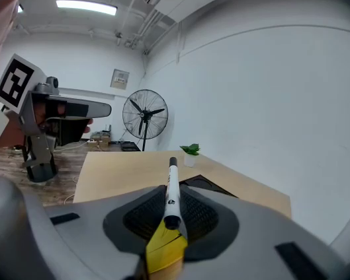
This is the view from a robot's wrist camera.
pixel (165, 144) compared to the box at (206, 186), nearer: box at (206, 186)
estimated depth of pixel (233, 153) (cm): 77.6
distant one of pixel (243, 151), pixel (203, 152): pixel (203, 152)
